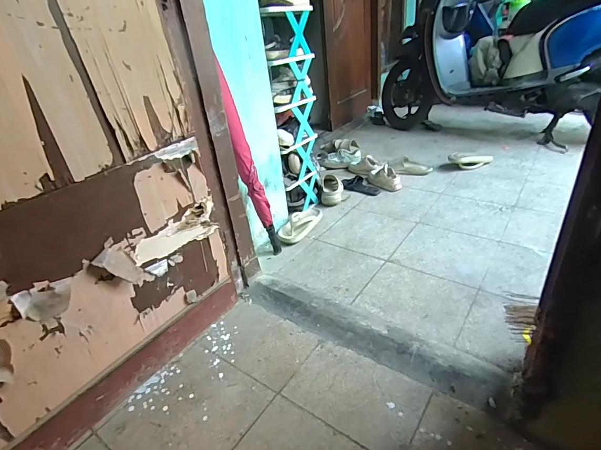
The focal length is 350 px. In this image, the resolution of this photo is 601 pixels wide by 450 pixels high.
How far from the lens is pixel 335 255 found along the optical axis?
1.350 meters

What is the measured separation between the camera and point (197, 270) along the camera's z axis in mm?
1013

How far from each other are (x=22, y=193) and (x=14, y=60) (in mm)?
222

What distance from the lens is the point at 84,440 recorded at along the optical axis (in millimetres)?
823

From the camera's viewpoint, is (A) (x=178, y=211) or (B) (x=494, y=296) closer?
(A) (x=178, y=211)

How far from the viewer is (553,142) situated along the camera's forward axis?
2231 millimetres

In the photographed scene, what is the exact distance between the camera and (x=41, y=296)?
0.691 metres

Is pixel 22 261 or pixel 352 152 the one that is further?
pixel 352 152

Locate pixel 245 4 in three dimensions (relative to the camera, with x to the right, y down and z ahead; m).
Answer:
(-0.174, -0.701, 1.127)

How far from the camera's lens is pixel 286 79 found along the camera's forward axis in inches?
57.60

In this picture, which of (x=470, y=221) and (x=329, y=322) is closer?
(x=329, y=322)

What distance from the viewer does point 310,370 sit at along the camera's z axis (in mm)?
915

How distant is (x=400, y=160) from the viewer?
6.528ft

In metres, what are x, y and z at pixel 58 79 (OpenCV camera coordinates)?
(-0.437, -0.262, 0.640)

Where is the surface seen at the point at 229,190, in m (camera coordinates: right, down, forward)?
(-0.210, -0.102, 1.055)

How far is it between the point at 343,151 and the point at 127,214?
158.7 centimetres

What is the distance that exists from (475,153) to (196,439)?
2.201 metres

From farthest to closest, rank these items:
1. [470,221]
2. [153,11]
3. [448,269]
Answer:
[470,221], [448,269], [153,11]

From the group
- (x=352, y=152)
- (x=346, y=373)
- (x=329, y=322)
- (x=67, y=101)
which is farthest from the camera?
(x=352, y=152)

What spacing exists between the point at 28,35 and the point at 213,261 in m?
0.655

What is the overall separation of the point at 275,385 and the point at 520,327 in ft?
1.911

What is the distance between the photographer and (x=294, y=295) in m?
1.138

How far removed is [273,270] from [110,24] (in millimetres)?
879
